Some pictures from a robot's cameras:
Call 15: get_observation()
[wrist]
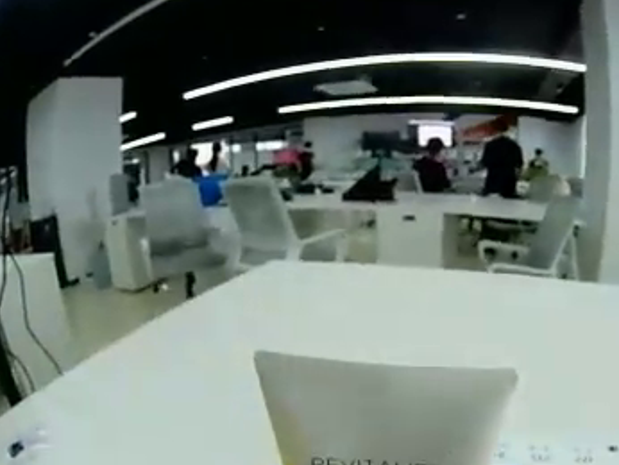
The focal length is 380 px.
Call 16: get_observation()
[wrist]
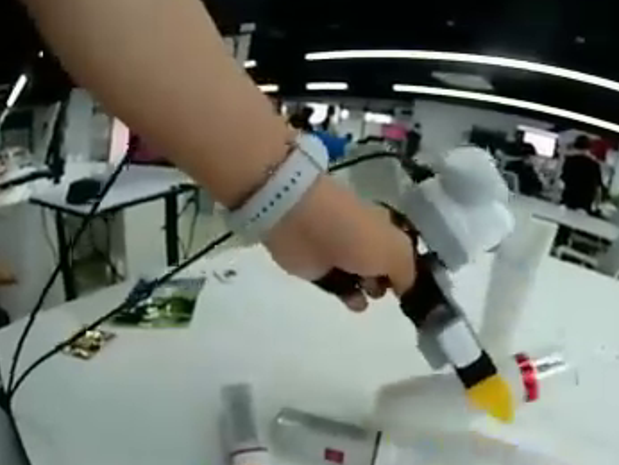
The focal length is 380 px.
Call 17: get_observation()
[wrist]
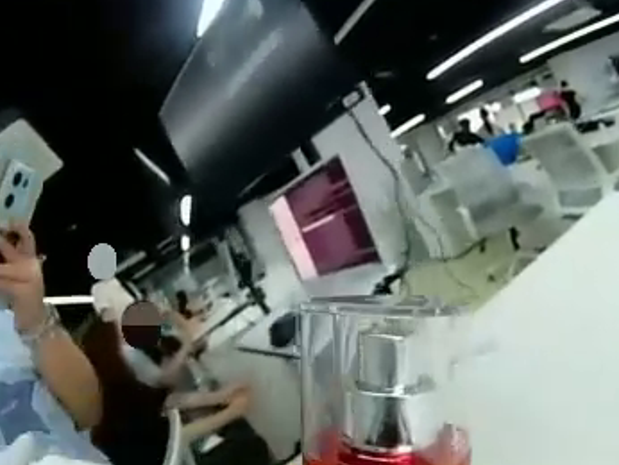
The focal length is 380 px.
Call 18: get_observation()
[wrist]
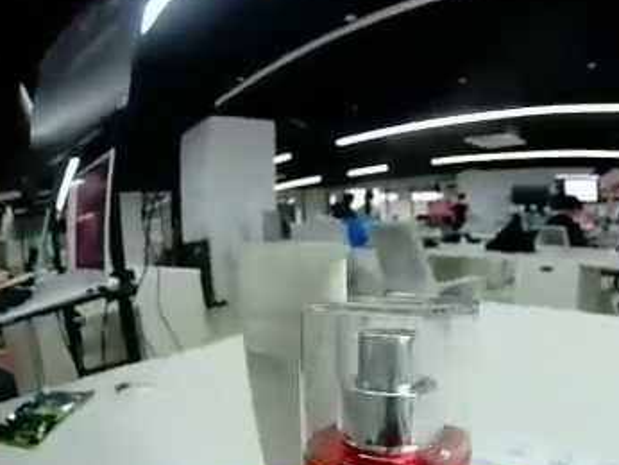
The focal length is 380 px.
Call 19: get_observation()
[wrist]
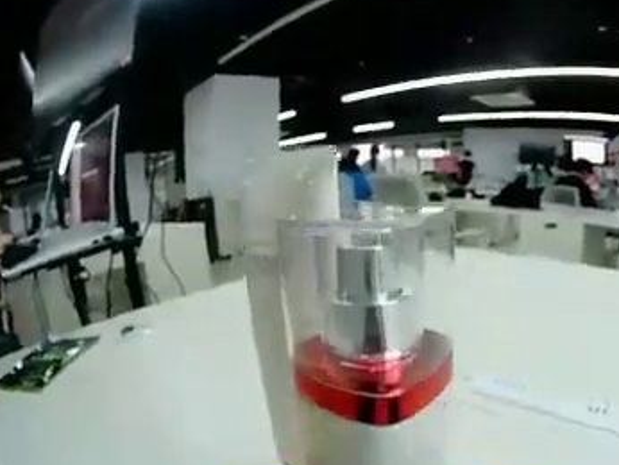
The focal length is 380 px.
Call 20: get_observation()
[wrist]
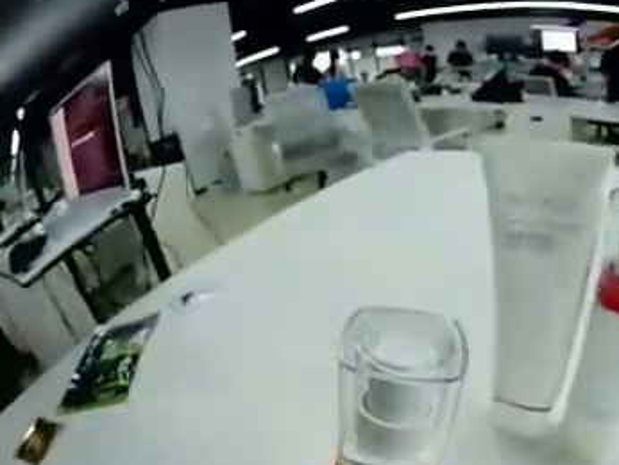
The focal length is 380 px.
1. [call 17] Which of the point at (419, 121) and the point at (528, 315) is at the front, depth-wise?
the point at (528, 315)
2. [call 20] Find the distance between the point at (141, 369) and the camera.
~0.37 meters
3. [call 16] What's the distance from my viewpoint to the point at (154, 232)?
~2.02 meters
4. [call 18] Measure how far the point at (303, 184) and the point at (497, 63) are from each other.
~3.12 meters
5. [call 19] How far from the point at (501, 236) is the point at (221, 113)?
~3.75 meters
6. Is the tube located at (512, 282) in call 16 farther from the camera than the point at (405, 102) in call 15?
no
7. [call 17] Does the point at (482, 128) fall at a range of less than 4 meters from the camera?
no
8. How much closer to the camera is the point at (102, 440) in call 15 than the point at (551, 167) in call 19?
4.03 meters
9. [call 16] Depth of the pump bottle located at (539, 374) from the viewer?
~0.24 meters
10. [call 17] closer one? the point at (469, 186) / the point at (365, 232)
the point at (365, 232)
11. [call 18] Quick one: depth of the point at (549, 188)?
~4.29 meters
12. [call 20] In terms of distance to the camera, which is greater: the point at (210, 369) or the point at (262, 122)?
the point at (262, 122)
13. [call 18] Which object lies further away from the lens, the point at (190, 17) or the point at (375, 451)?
the point at (190, 17)
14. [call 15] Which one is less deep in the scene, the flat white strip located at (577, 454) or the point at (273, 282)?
the flat white strip located at (577, 454)
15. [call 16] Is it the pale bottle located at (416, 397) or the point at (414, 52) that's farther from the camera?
the point at (414, 52)
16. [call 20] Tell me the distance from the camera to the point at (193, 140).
~4.34 meters
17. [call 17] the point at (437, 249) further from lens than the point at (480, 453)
yes
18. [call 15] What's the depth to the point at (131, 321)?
~2.52 meters
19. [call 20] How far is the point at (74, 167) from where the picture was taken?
~0.70 meters
